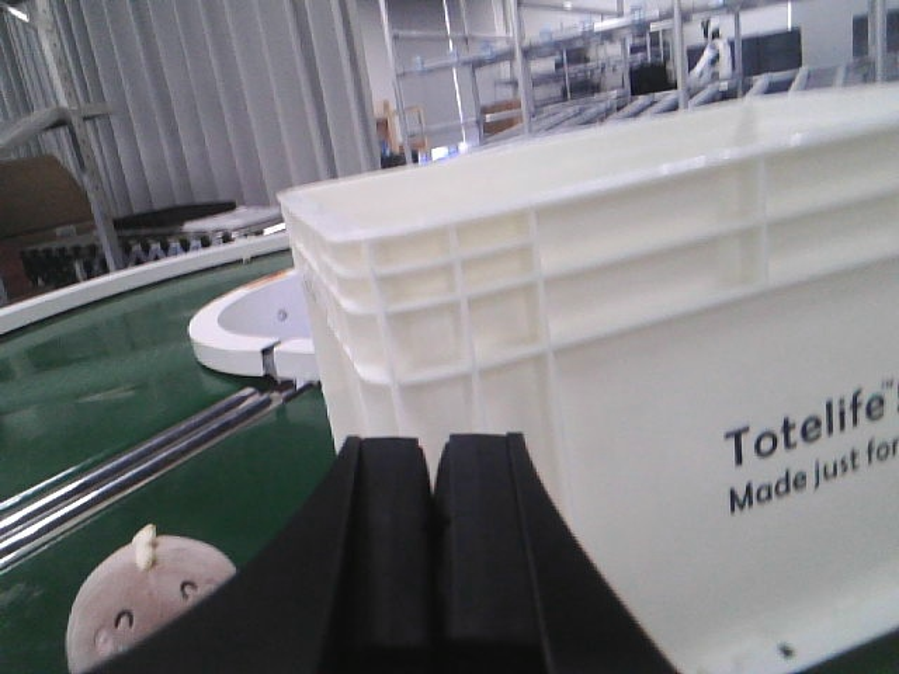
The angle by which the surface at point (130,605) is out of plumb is 46 deg.
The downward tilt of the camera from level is 18 deg.
